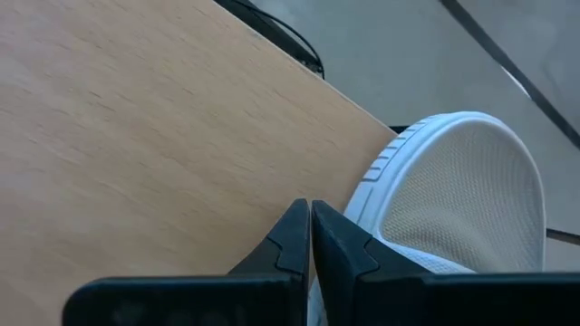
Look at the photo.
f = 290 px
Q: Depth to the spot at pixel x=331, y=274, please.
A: about 7.6 cm
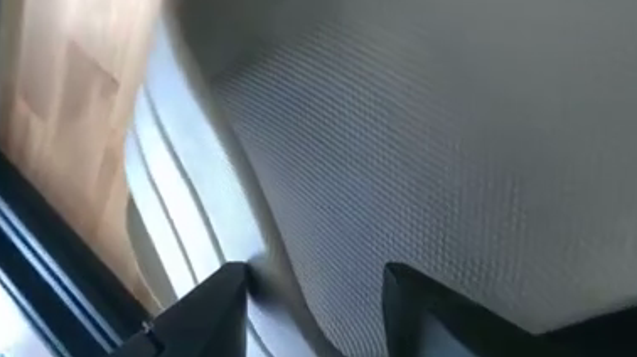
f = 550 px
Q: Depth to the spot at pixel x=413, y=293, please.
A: about 9.1 cm
